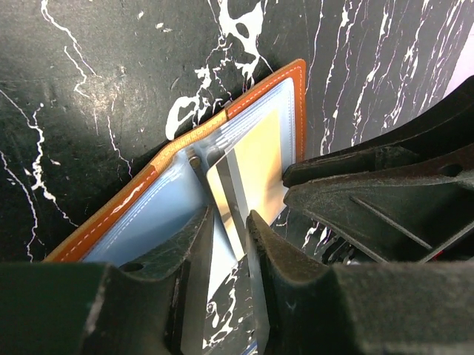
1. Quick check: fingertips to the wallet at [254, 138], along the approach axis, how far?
27 millimeters
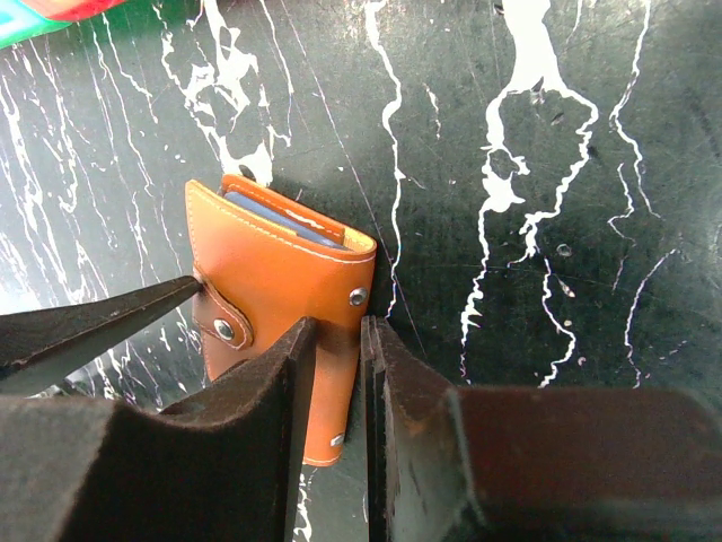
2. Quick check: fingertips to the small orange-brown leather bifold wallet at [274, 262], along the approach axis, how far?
14 millimeters
